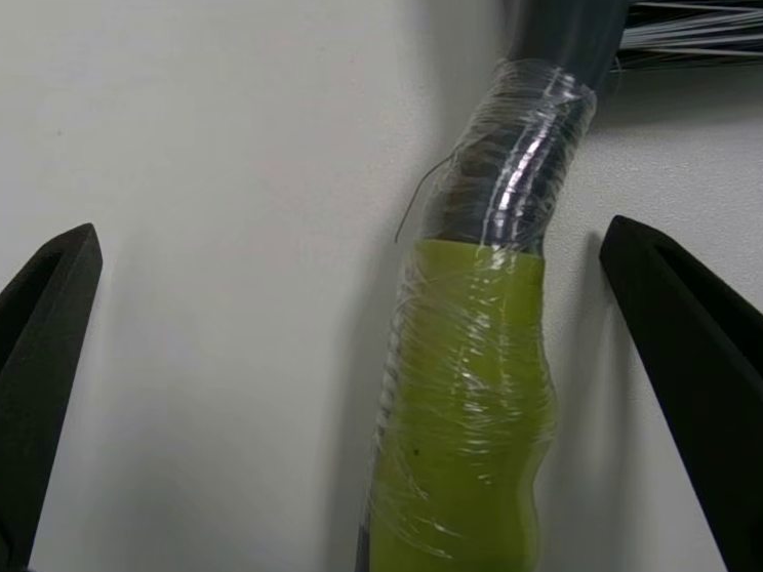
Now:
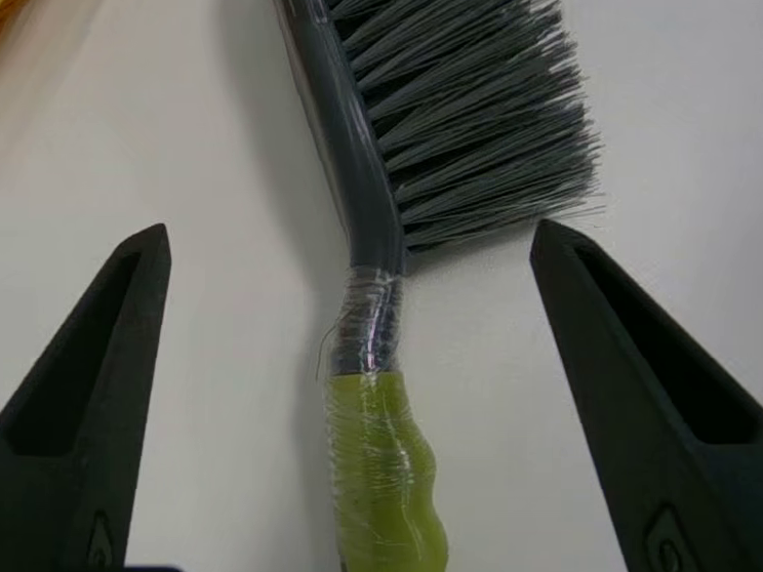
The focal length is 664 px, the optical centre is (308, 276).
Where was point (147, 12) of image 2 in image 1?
out of view
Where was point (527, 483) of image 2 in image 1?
hidden
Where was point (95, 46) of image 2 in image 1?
out of view
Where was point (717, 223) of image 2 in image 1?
out of view
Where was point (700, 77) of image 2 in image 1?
out of view
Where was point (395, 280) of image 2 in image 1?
moved
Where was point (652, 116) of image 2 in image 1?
out of view
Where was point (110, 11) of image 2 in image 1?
out of view
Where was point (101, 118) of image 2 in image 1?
out of view
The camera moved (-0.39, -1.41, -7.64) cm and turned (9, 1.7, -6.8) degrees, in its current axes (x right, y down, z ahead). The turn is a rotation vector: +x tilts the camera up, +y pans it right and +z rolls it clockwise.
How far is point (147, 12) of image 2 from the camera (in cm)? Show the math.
In image 1: out of view, so can't triangulate
Estimated depth: about 24.0 cm
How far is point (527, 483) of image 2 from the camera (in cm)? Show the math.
In image 1: hidden, so can't triangulate
Estimated depth: about 19.0 cm
